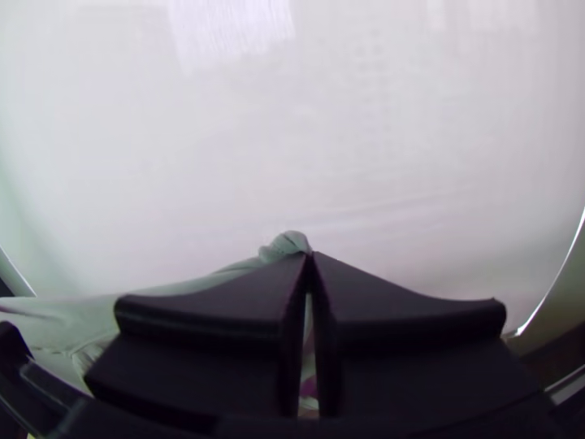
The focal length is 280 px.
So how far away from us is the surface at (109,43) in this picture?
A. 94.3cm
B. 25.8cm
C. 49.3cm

B

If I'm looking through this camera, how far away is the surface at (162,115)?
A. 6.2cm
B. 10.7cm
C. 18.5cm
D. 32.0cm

D

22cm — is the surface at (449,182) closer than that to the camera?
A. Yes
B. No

B

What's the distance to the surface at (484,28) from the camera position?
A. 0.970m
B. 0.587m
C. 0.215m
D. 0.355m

C

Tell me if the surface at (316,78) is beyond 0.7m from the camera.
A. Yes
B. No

B

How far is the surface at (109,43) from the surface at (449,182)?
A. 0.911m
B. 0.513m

B

